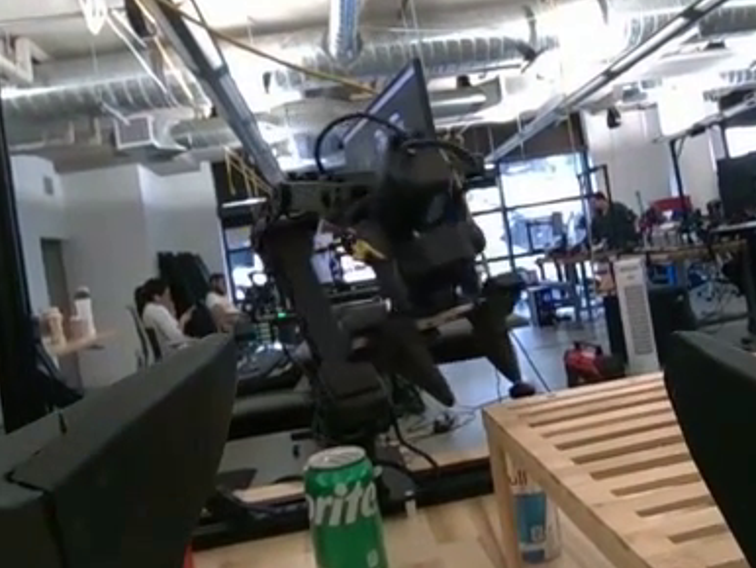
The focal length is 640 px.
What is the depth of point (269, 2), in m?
4.043
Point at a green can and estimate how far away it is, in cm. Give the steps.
Pixel: (339, 488)
Opposite edges: (309, 527), (381, 517)
Size in the image = sqrt((381 - 309)^2 + (527 - 517)^2) = 73 px
Real size ≈ 6.5 cm
Depth = focal length * real size / size in the image = 640 * 6.5 / 73 = 57.0 cm
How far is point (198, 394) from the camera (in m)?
0.090
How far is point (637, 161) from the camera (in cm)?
552.6
